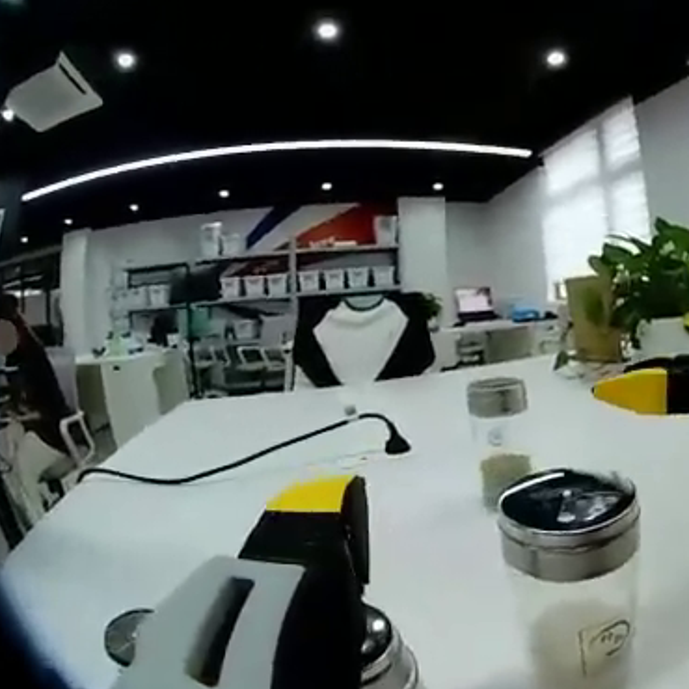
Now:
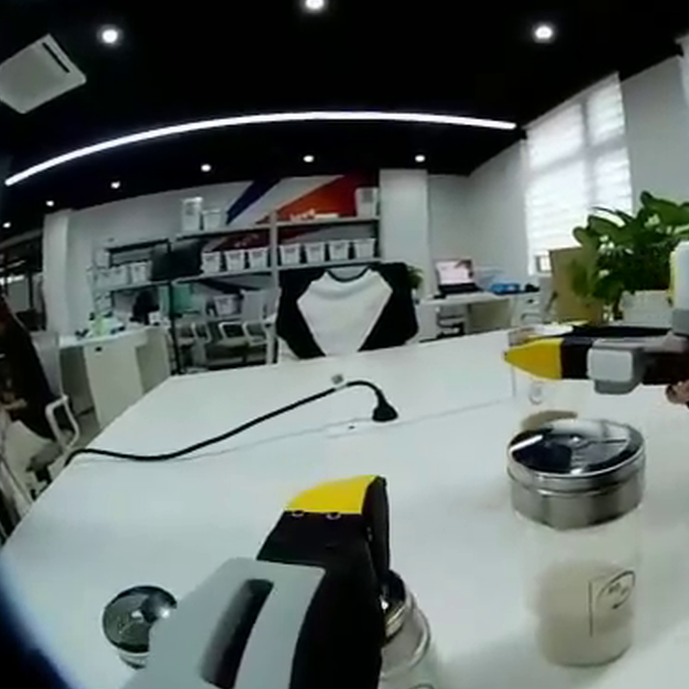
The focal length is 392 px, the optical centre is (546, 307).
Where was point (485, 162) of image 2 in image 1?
[502, 190]
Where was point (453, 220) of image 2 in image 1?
[471, 248]
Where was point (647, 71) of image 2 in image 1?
[660, 94]
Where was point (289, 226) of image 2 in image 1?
[308, 252]
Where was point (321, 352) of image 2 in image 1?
[337, 381]
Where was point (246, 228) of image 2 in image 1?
[265, 254]
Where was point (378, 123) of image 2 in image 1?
[395, 151]
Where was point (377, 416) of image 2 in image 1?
[389, 448]
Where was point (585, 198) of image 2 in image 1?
[602, 224]
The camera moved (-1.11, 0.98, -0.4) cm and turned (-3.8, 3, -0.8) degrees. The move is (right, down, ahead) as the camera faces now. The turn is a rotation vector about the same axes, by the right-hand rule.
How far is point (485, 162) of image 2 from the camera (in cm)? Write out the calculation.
Match in image 1: (502, 190)
Lens distortion: too large to triangulate
Depth: about 515.8 cm
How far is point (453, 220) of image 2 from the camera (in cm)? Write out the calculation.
Match in image 1: (471, 248)
Lens distortion: small
With the camera's turn undone = (471, 248) rotated by (3.8, -3, 0.8) degrees = (449, 219)
Parallax in x = 449 - 453 = -4 px, too small to triangulate
Depth: about 537.4 cm
